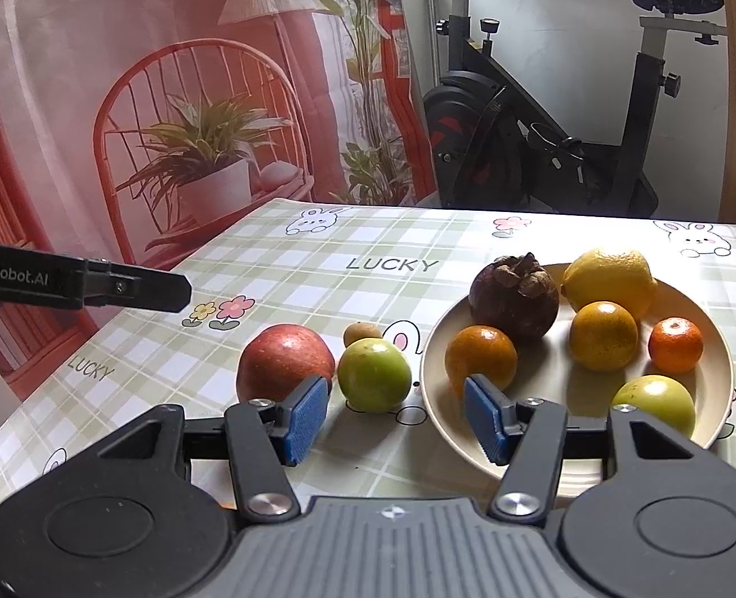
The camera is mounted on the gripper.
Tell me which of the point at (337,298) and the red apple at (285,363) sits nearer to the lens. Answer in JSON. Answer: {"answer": "red apple at (285,363)"}
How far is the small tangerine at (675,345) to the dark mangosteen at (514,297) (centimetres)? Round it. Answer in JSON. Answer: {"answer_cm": 11}
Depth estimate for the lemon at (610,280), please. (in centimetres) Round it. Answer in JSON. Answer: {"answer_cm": 24}
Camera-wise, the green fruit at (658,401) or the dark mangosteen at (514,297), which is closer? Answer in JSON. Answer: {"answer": "green fruit"}
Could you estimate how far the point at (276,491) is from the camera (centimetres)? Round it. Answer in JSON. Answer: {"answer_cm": 6}
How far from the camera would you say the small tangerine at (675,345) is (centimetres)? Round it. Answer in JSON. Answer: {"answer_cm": 20}
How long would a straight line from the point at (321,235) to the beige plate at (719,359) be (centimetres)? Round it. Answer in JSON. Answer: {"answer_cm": 43}
